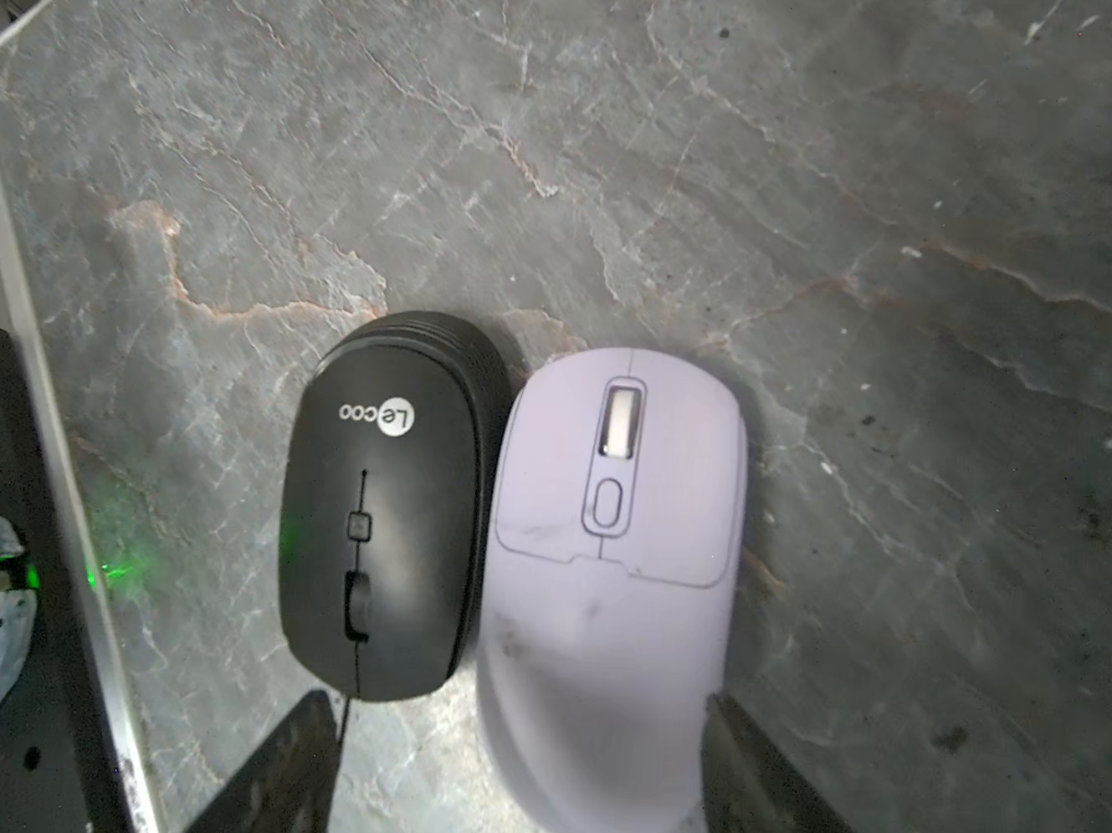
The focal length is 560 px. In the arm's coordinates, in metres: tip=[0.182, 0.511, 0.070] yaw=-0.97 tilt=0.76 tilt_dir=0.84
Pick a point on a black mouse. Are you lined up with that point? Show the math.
Black mouse: at (392, 506)
Spot straight below the gripper: (549, 693)
Gap right in the image ≈ -0.041 m
Gap up in the image ≈ 0.035 m
Image right, in the arm's axes = (cos(yaw), sin(yaw)) = (cos(-0.97), sin(-0.97)) = (0.565, -0.825)
Image up, in the arm's axes = (-sin(yaw), cos(yaw)) = (0.825, 0.565)
Move = gap right · image right + gap up · image up = -0.041 · (0.565, -0.825) + 0.035 · (0.825, 0.565) = (0.006, 0.054) m
New position = tip + move = (0.182, 0.511) + (0.006, 0.054) = (0.188, 0.565) m
Length of the move = √(0.006² + 0.054²) = 0.054 m
Lined up (within 0.02 m)? 0.054 ≥ 0.02, so no
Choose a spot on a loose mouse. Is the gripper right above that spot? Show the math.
Loose mouse: at (613, 585)
Spot straight below the gripper: (549, 693)
Gap right in the image ≈ 0.014 m
Gap up in the image ≈ 0.020 m
Image right, in the arm's axes = (cos(yaw), sin(yaw)) = (cos(-0.97), sin(-0.97)) = (0.565, -0.825)
Image up, in the arm's axes = (-sin(yaw), cos(yaw)) = (0.825, 0.565)
Move = gap right · image right + gap up · image up = 0.014 · (0.565, -0.825) + 0.020 · (0.825, 0.565) = (0.024, 0.000) m
New position = tip + move = (0.182, 0.511) + (0.024, 0.000) = (0.206, 0.511) m
Length of the move = √(0.024² + 0.000²) = 0.024 m
Lined up (within 0.02 m)? 0.024 ≥ 0.02, so no
